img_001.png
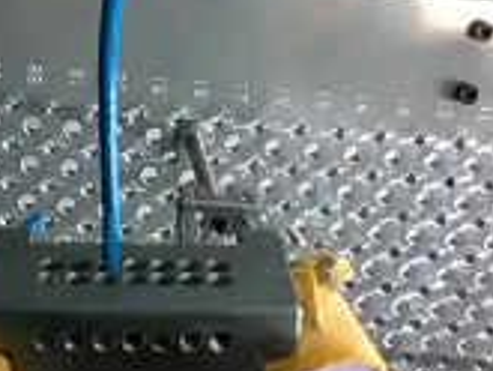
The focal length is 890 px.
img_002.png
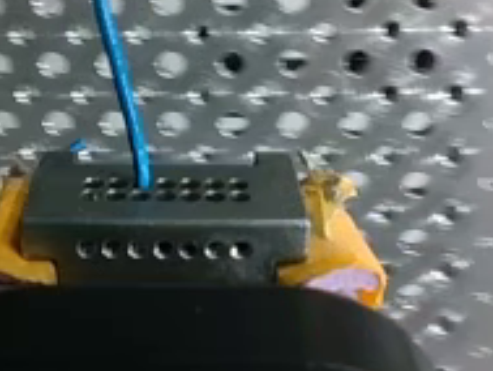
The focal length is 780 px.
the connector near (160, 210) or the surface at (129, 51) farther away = The surface at (129, 51)
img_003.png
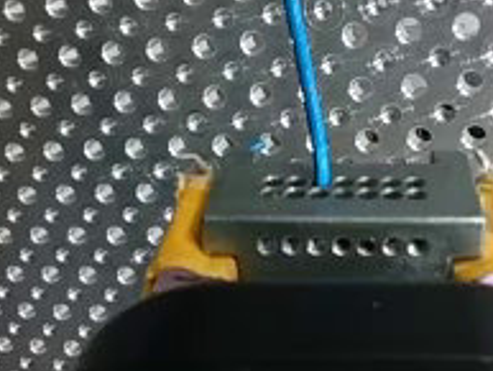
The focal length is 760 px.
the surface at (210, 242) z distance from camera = 5 inches
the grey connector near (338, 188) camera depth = 5 inches
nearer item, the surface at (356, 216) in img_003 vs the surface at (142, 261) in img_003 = The surface at (356, 216) in img_003
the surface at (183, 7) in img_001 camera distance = 17 inches
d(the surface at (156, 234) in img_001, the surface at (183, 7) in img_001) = 5 inches
